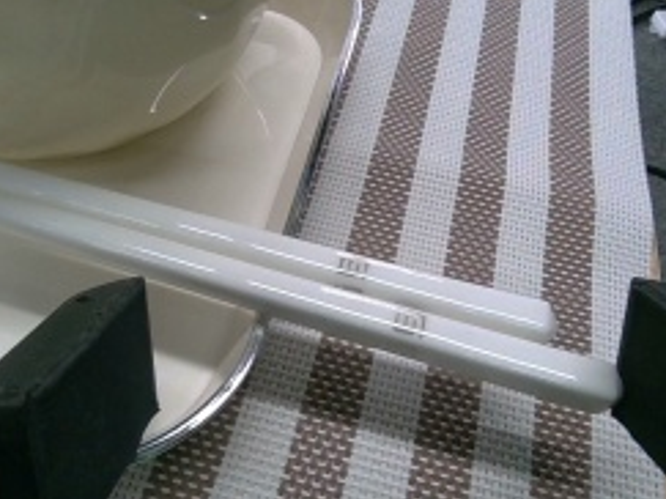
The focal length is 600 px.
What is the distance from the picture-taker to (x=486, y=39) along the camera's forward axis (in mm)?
184

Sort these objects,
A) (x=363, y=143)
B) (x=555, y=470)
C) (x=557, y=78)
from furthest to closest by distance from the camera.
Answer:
(x=557, y=78) → (x=363, y=143) → (x=555, y=470)

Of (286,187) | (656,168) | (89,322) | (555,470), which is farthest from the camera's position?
(656,168)

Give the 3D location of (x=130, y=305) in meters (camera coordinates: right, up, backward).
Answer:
(-0.028, -0.008, -0.082)

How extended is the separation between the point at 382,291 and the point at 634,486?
6.4 cm

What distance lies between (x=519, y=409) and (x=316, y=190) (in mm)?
67

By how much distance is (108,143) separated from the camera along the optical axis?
12.3cm

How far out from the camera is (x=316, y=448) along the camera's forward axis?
10.9 centimetres

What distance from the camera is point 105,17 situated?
0.299ft

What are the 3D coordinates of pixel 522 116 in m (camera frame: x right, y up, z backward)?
(0.052, 0.036, -0.166)

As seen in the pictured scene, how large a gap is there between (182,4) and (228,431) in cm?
7.5

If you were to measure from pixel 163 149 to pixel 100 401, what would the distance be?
3.29 inches

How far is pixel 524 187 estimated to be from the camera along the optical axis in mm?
148

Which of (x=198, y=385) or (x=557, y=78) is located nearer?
(x=198, y=385)

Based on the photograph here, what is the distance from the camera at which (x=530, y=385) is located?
8.4 cm

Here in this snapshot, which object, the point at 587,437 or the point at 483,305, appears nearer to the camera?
the point at 483,305

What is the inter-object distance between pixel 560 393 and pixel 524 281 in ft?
0.174

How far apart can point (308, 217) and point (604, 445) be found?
3.08 inches

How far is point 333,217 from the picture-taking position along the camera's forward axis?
0.460ft

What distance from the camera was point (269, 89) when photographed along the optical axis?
0.159 meters

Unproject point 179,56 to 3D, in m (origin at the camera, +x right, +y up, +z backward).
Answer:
(-0.028, 0.035, -0.109)

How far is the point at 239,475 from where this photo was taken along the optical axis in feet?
0.343

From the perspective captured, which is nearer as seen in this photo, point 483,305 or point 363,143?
point 483,305
